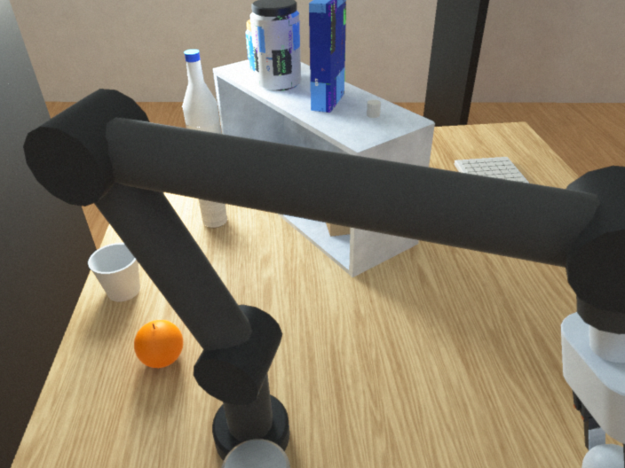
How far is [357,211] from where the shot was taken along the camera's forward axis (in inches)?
15.55

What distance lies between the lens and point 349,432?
27.08 inches

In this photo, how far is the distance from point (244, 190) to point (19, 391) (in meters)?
0.97

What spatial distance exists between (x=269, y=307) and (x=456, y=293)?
327 millimetres

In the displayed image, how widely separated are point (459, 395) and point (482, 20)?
6.650ft

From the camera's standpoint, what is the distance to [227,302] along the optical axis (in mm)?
535

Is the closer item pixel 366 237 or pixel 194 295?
pixel 194 295

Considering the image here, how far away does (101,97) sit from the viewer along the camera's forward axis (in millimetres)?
449

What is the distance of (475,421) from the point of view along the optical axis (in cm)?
69.9

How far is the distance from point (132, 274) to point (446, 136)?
2.969ft

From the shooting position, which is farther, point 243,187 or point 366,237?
point 366,237

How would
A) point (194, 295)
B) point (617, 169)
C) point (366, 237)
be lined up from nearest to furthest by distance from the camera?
point (617, 169), point (194, 295), point (366, 237)

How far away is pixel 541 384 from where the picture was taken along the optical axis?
74.6cm

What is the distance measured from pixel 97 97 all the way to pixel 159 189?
0.342ft

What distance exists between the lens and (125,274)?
0.85m

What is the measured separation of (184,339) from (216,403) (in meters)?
0.14

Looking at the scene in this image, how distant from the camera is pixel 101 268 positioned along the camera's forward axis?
896 mm

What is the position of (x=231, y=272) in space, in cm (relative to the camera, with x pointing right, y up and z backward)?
(-15.2, -7.2, -95.2)

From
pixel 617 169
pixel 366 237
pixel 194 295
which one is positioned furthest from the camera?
pixel 366 237

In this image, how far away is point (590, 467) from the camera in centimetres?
51.9

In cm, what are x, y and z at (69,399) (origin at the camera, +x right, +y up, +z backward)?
(-35.4, -24.2, -73.3)

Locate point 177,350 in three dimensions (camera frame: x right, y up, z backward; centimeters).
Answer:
(-20.2, -17.5, -75.6)
